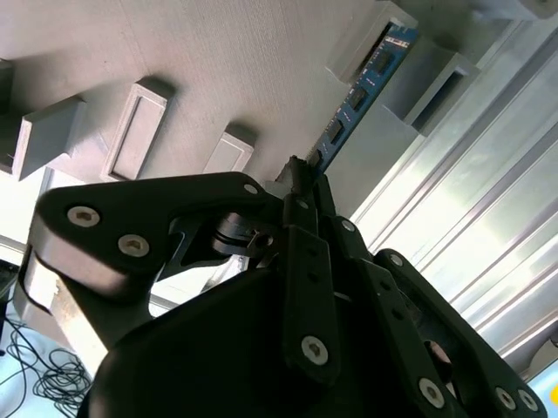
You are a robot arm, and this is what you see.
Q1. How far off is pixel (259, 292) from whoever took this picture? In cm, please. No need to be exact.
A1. Its depth is about 8 cm.

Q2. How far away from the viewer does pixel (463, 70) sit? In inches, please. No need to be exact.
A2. Roughly 6 in from the viewpoint.

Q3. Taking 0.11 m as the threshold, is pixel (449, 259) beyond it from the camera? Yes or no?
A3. Yes

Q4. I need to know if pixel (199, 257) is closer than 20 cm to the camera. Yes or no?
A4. Yes

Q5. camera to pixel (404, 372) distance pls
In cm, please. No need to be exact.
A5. Pixel (404, 372) sits about 7 cm away.

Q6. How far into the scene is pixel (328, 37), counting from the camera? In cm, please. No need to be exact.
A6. It's roughly 16 cm from the lens.

